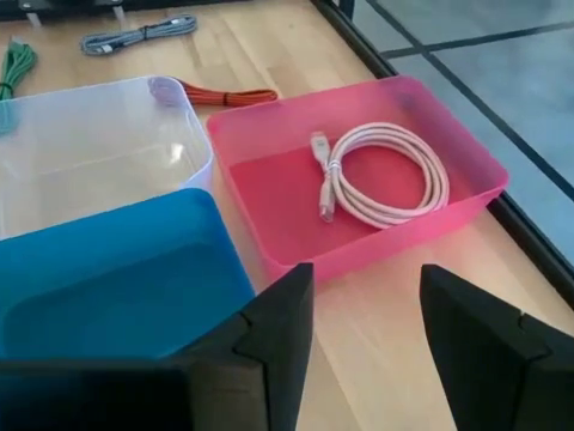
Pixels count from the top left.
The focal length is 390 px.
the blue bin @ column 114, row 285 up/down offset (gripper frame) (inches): down: 4.6
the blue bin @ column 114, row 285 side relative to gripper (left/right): left
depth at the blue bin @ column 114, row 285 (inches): 13.0
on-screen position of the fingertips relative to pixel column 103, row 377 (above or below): above
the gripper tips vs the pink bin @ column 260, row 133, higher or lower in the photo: lower
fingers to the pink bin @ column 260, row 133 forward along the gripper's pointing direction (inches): 12.9
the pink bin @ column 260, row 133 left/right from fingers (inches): left: 3.6
